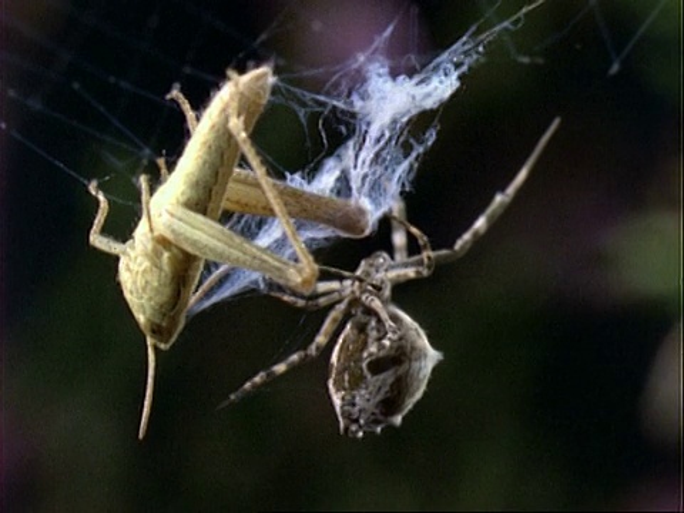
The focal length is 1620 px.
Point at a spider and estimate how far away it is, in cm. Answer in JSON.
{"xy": [381, 327], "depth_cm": 15.9}
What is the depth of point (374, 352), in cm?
15.7
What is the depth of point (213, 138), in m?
0.127
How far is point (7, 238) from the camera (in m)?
0.204
